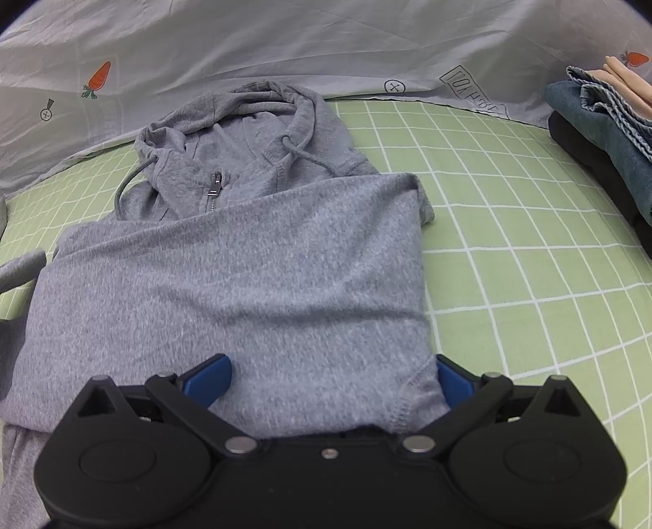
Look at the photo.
farther of point (103, 198) and point (357, 228)	Point (103, 198).
distance from camera to point (357, 370)	12.5 centimeters.
estimated depth of point (213, 107)	31.5 centimeters.
camera-to-point (585, 218) distance	21.7 centimeters.
point (482, 193) z-depth	23.5 centimeters.
sensor-to-point (385, 319) distance	13.9 centimeters.
